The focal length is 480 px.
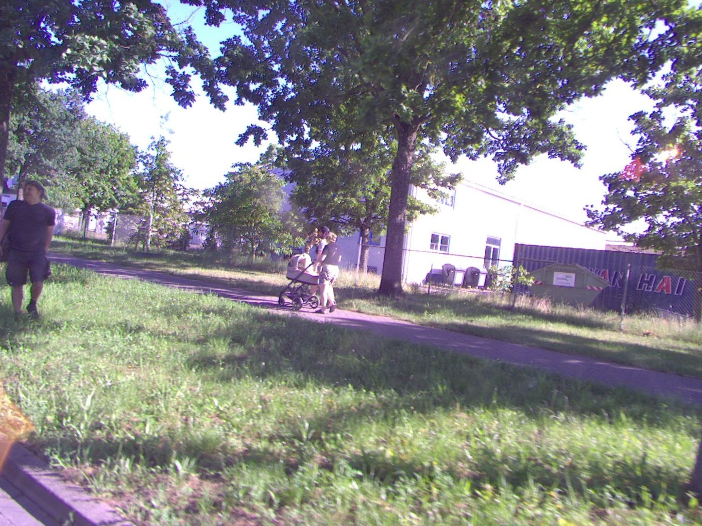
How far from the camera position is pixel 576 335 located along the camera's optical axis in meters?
10.1

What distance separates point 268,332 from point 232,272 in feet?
37.7

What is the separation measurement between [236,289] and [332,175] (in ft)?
16.0

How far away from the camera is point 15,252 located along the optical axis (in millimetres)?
6377

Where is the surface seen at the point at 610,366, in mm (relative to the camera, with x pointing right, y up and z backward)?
(4135, -1593, -7325)

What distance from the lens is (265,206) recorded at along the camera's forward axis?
85.6ft

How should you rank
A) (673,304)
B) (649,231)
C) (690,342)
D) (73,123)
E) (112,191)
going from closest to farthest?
1. (690,342)
2. (649,231)
3. (673,304)
4. (73,123)
5. (112,191)

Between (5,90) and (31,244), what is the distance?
17.7ft

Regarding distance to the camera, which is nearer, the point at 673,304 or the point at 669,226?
the point at 669,226

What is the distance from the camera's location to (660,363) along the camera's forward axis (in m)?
7.52

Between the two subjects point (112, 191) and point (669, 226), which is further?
point (112, 191)

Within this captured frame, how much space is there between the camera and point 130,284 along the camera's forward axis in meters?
10.9

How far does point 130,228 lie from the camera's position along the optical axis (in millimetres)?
28028

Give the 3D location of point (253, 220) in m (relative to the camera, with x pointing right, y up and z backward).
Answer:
(-4.88, 2.07, -24.70)

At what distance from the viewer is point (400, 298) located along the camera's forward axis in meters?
12.9

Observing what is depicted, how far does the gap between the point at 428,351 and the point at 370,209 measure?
14.7 meters

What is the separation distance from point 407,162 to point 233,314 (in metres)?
7.01

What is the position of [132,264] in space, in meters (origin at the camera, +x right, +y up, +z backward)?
(-7.46, -0.05, -17.11)

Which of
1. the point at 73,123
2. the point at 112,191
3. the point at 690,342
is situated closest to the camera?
the point at 690,342

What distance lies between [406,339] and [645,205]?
10641mm

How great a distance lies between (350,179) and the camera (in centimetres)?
1692

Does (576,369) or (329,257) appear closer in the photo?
(576,369)

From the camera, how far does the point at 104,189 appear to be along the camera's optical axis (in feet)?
156
